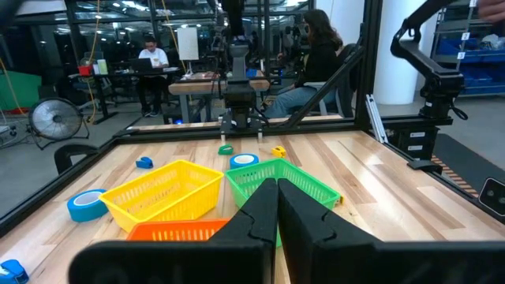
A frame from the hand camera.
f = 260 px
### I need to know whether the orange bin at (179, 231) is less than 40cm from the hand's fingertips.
Yes.

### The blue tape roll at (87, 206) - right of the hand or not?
No.

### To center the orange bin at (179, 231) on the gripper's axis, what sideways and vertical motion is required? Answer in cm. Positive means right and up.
-9.7, -14.1

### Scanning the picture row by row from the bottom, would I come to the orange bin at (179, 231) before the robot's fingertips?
Yes.

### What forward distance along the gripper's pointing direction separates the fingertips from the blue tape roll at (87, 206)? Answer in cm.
24.5

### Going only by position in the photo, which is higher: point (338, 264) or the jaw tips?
The jaw tips.

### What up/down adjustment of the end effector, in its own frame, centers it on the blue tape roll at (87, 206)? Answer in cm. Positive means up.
-17.3

